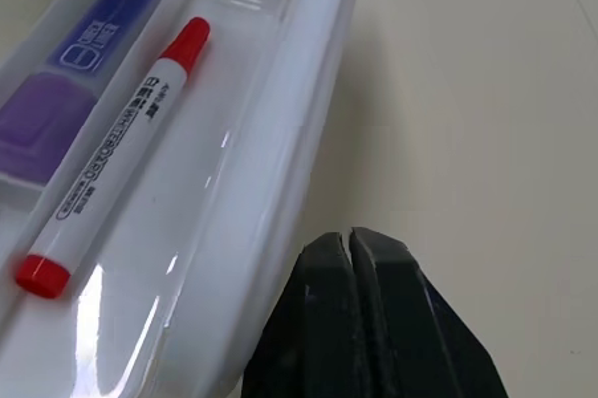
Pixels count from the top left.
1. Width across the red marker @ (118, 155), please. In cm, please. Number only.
1.4
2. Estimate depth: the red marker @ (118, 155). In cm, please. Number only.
17.9
